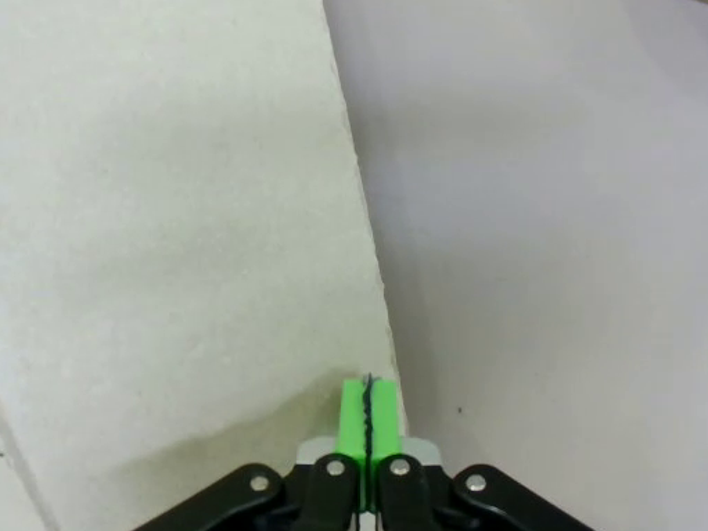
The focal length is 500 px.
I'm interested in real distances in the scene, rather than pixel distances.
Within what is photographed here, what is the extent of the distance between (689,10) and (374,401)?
22.4 cm

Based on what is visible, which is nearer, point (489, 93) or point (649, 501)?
point (489, 93)

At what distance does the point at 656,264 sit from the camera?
0.194 m

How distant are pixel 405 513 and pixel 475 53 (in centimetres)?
16.3

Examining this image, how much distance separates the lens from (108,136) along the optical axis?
0.114m

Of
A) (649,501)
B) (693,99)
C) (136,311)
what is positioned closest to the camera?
(136,311)

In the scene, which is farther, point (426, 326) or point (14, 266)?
point (426, 326)

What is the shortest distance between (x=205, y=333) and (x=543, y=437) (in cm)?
16.1

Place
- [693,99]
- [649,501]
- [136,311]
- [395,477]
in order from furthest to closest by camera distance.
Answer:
[649,501], [693,99], [136,311], [395,477]

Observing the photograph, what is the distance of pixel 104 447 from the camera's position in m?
0.120

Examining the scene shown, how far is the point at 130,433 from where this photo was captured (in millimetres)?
124

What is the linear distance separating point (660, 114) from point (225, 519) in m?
0.220

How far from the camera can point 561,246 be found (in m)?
0.192

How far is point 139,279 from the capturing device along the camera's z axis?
122 millimetres

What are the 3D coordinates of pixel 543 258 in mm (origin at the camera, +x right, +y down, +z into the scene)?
(78, -3, 193)

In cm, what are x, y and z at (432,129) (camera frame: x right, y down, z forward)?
(3.0, -5.2, 18.3)

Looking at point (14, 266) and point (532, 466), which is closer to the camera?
point (14, 266)

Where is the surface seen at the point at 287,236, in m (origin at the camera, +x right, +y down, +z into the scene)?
(-0.019, -0.008, 0.139)

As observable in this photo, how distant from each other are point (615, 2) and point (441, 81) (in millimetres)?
92

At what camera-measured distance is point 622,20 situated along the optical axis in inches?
6.89

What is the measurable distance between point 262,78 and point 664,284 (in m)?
0.189

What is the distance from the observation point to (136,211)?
0.393 ft

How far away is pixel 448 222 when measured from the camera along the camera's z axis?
0.623ft
